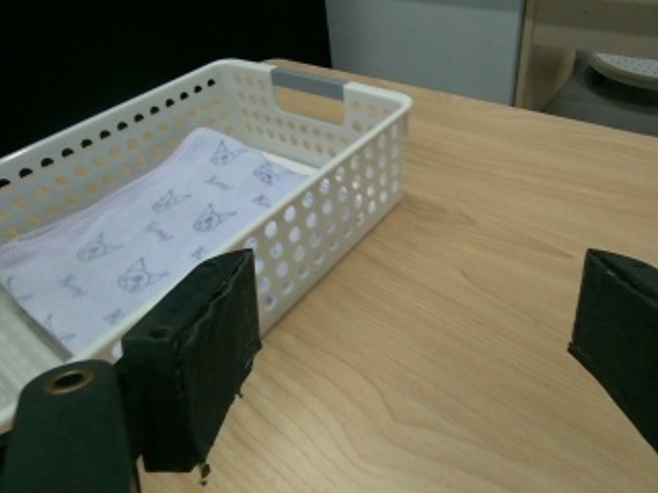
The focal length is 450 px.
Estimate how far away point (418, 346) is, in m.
0.257
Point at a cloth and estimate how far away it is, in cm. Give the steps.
Position in the image: (97, 263)
Endpoints: (24, 309), (261, 152)
Span in the image = √((261 - 24)² + (309 - 152)²) = 284 px
Actual span ≈ 18.8 cm
Depth = focal length · actual span / span in the image = 450 · 18.8 / 284 = 29.8 cm
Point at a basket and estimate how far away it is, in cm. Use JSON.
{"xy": [62, 173], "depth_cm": 32.5}
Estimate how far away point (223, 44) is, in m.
1.117
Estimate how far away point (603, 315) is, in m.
0.087
